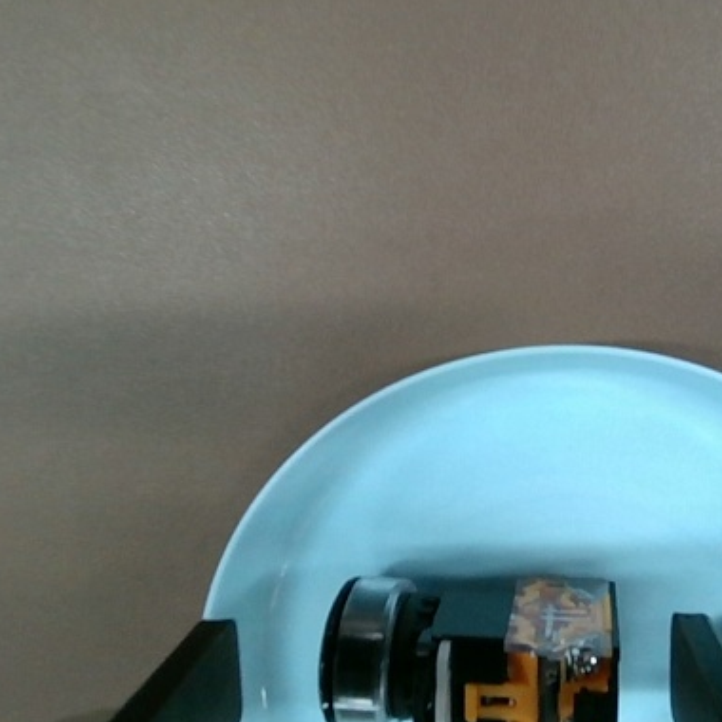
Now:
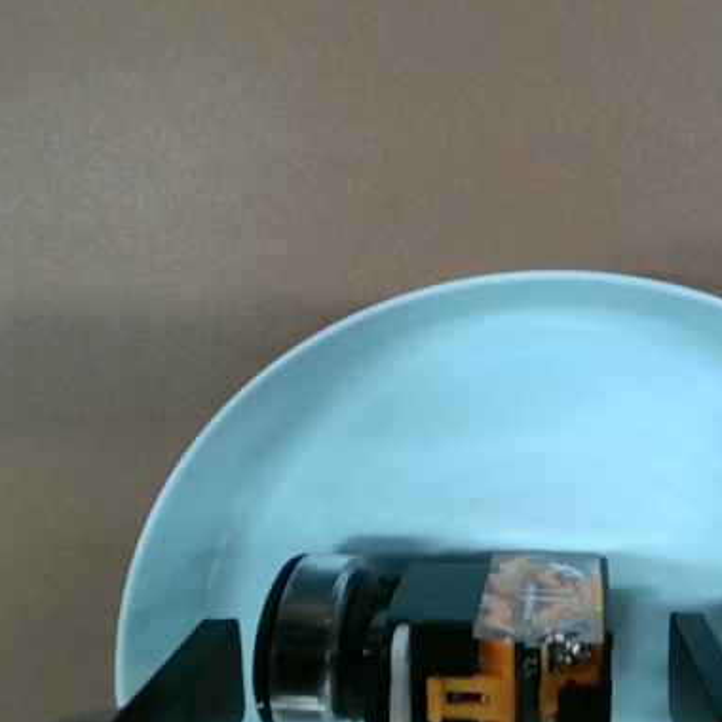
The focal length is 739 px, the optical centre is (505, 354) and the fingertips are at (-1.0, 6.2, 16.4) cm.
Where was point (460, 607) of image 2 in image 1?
[492, 626]
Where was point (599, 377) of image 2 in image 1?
[610, 428]
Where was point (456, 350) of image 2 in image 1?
[488, 405]
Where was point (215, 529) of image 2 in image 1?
[279, 555]
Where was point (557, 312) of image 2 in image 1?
[574, 375]
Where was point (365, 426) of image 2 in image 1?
[409, 468]
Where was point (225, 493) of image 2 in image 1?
[288, 524]
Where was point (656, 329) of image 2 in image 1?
[659, 390]
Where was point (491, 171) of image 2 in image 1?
[517, 252]
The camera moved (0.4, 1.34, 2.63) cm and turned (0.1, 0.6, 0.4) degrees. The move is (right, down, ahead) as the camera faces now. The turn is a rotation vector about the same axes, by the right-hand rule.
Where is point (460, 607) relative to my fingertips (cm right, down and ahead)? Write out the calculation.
In image 1: (492, 626)
Lens distortion: small
Corrected for the turn = (492, 626) rotated by (-0.1, -0.6, -0.4) degrees = (486, 628)
Parallax in x = 486 - 460 = 26 px
Pixels from centre = 486 - 505 = -19 px
Depth = (focal length · move right - pixels from centre · move ahead) / parallax = (739 · 0.4 - (-19) · 2.63) / 26 = (295.6 - (-49.97)) / 26 = 345.57 / 26 = 13.3 cm
Right of the camera = (x - centre x) · depth / focal length = (460 - 505) · 13.3 / 739 = -0.8 cm
Down from the camera = (y - centre y) · depth / focal length = (607 - 354) · 13.3 / 739 = 4.6 cm
From the fingertips = (right, down, depth) - fingertips = (-0.8, 4.6, 13.3) - (-1.0, 6.2, 16.4) = (0.2, -1.6, -3.1) cm
Between the fingers? no
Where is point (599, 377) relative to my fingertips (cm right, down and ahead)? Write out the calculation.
In image 1: (610, 428)
Lens distortion: small
Corrected for the turn = (610, 428) rotated by (-0.1, -0.6, -0.4) degrees = (603, 428)
Parallax in y = 428 - 377 = 51 px
Pixels from centre = 428 - 354 = 74 px
Depth = (focal length · move down - pixels from centre · move ahead) / parallax = (739 · 1.34 - 74 · 2.63) / 51 = (990.26 - 194.62) / 51 = 795.64 / 51 = 15.6 cm
Right of the camera = (x - centre x) · depth / focal length = (599 - 505) · 15.6 / 739 = 2.0 cm
Down from the camera = (y - centre y) · depth / focal length = (377 - 354) · 15.6 / 739 = 0.5 cm
From the fingertips = (right, down, depth) - fingertips = (2.0, 0.5, 15.6) - (-1.0, 6.2, 16.4) = (3.0, -5.7, -0.8) cm
Between the fingers? no
